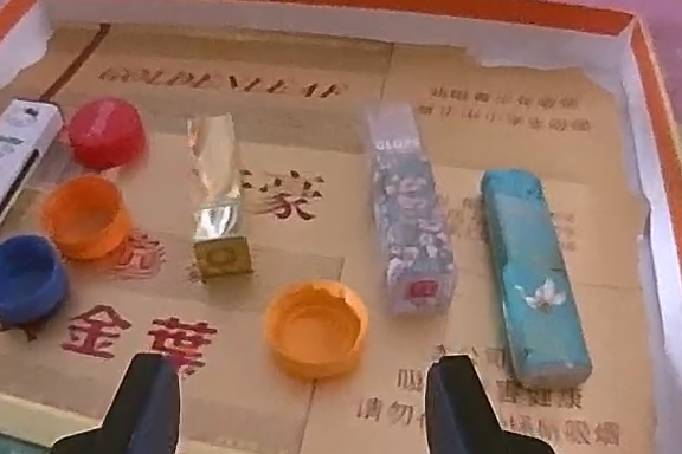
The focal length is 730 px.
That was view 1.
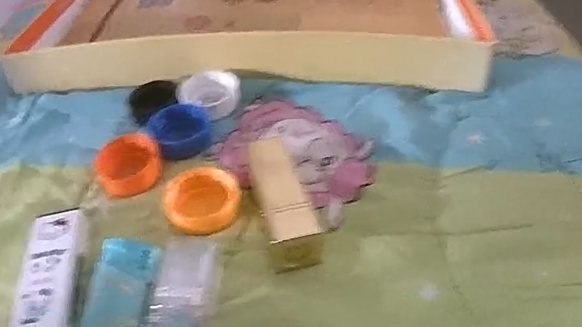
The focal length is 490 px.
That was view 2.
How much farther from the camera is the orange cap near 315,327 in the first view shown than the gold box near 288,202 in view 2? 3.2 cm
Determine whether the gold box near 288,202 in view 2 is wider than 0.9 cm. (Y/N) Y
